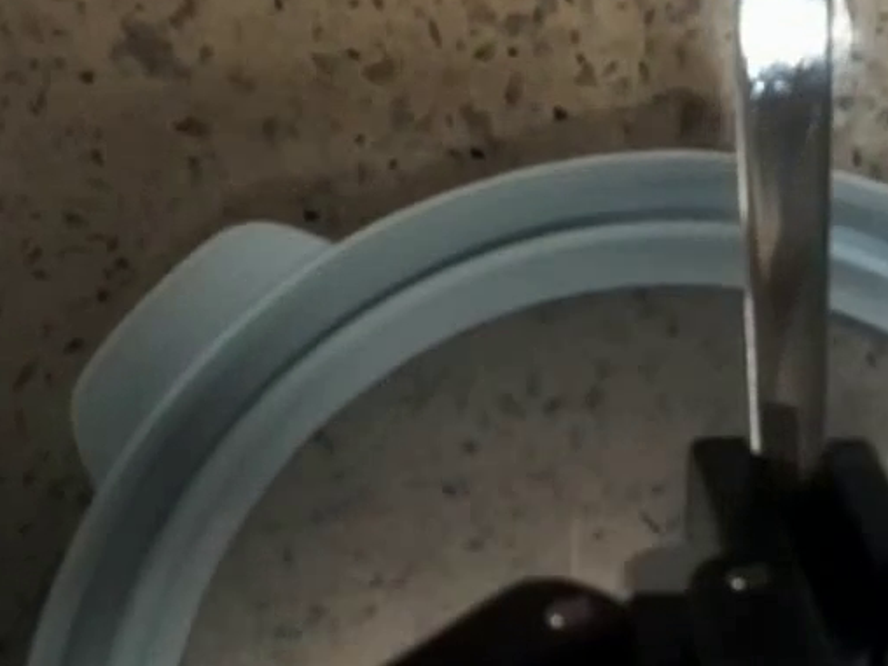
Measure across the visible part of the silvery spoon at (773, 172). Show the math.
Physical size ≈ 1.1 cm
Edge pixels: (739, 173), (828, 172)
Size in pixels = √((828 - 739)² + (173 - 172)²) = 89 px
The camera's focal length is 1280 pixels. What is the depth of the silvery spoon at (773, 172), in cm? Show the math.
Distance = focal length × physical size / size in pixels = 1280 × 1.1 / 89 = 15.8 cm
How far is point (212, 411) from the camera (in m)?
0.181
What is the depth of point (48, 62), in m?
0.191
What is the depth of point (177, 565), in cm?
18.5
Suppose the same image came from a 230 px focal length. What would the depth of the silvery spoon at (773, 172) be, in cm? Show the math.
Distance = focal length × physical size / size in pixels = 230 × 1.1 / 89 = 2.8 cm
